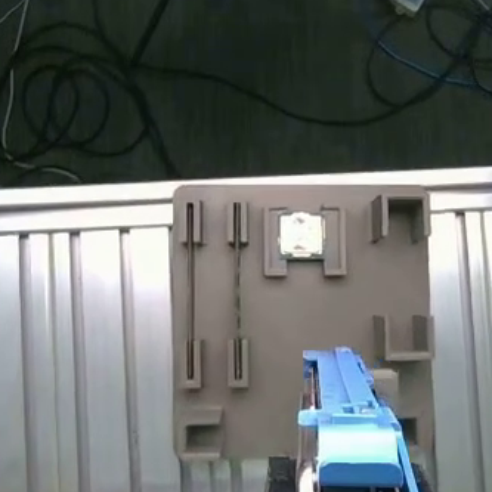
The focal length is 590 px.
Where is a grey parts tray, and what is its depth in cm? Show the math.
Location: (284, 271)
Endpoints: (172, 323), (431, 318)
Size in the image = sqrt((431 - 172)^2 + (323 - 318)^2) = 259 px
True size: about 20.1 cm
Distance = focal length * true size / size in the image = 590 * 20.1 / 259 = 45.8 cm
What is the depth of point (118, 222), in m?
0.470
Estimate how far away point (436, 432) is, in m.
0.476
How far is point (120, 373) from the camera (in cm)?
46.0
